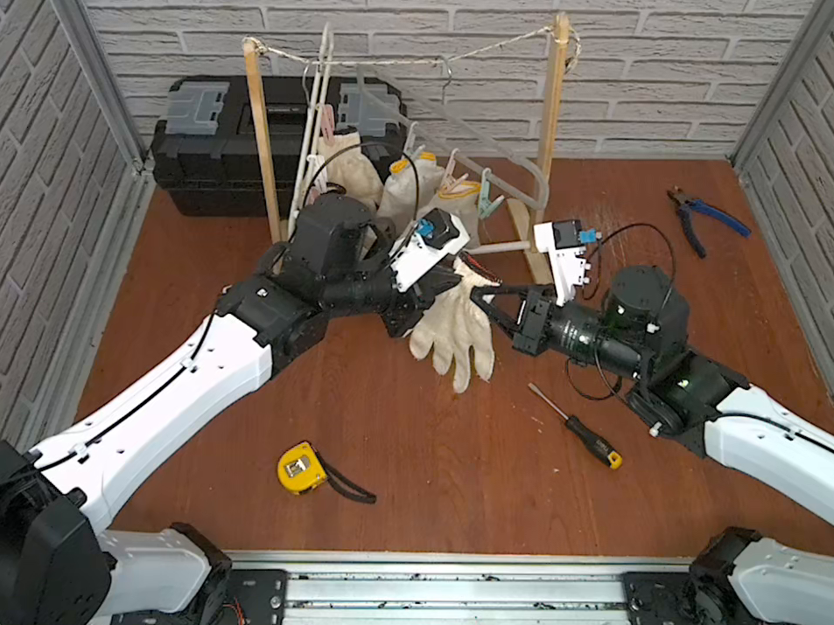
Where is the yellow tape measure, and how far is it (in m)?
(301, 467), 0.832 m
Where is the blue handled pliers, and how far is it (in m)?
(687, 206), 1.147 m
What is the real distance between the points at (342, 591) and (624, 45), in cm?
93.0
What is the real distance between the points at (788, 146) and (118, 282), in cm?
118.1
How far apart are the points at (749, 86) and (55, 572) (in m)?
1.211
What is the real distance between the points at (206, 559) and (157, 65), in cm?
81.5
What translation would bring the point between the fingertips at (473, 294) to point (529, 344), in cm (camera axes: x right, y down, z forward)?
4.9, 4.3, -8.3
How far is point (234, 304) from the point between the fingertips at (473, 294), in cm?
29.2
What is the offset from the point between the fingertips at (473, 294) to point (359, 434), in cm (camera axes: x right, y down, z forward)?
-14.4, 21.5, 15.0
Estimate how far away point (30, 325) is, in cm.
93.1
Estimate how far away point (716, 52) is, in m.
1.090
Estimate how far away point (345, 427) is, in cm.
89.7
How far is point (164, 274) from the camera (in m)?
1.053
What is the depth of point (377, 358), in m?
0.960
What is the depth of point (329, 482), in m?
0.847
